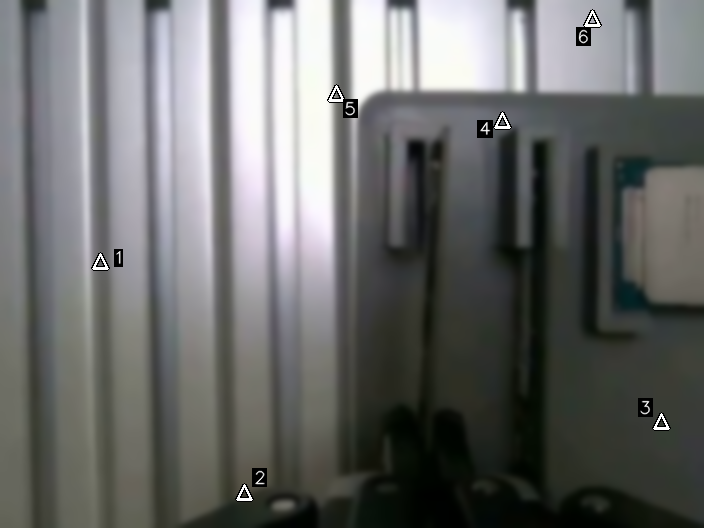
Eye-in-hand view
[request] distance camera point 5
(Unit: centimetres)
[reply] 20.6 cm
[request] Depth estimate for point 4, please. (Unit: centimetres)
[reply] 19.9 cm
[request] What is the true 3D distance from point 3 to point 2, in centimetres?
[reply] 13.8 cm
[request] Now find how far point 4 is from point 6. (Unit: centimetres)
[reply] 4.8 cm
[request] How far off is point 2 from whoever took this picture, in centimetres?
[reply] 20.8 cm
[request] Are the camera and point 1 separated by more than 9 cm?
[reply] Yes
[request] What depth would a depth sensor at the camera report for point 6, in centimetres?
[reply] 20.4 cm
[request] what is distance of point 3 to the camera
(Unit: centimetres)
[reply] 20.2 cm
